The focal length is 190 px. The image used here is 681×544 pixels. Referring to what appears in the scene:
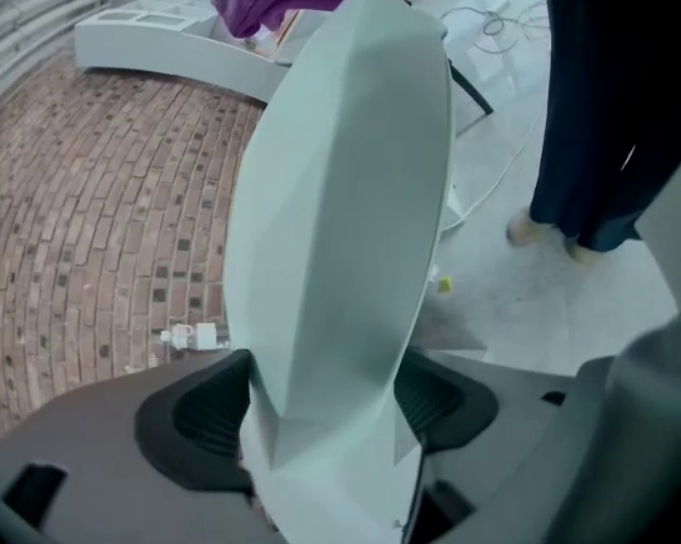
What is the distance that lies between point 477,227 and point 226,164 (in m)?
1.09

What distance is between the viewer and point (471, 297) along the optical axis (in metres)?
0.66

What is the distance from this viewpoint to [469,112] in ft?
2.03

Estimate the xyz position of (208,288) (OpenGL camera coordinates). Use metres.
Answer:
(-0.445, -0.064, -0.553)

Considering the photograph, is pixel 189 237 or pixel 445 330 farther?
pixel 445 330

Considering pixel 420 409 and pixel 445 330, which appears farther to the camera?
pixel 445 330

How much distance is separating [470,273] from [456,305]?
0.442 ft

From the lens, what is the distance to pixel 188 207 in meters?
0.55

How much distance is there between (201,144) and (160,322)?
0.76 m

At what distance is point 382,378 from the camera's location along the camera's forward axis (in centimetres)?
6.9

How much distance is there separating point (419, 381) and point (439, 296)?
806 millimetres

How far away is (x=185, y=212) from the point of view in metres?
0.54

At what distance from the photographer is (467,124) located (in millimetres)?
630

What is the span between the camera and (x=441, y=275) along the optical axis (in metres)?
0.77

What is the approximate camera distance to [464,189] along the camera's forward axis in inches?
27.04

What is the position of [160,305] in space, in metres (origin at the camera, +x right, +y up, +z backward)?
(-0.552, -0.114, -0.439)

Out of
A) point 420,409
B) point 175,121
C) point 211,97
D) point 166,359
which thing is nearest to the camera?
point 420,409

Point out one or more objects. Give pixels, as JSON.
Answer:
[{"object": "box", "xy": [345, 191]}]
